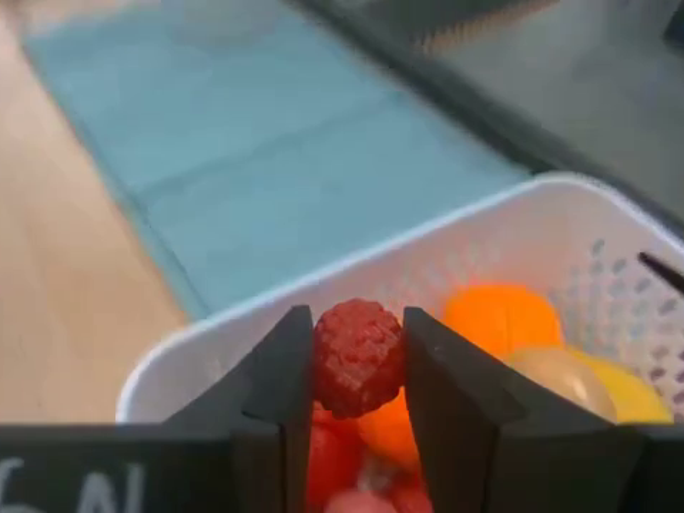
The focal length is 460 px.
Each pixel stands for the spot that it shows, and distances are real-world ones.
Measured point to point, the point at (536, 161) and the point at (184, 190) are 9 in apart.
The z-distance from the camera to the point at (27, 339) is 9 in.
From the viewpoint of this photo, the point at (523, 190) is 7 in away.
